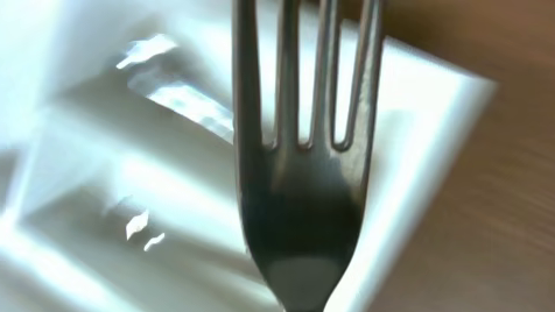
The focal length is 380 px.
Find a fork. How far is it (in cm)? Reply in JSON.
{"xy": [302, 178], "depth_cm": 8.4}
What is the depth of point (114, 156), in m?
0.309
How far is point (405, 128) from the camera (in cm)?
23.1
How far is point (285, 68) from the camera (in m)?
0.075
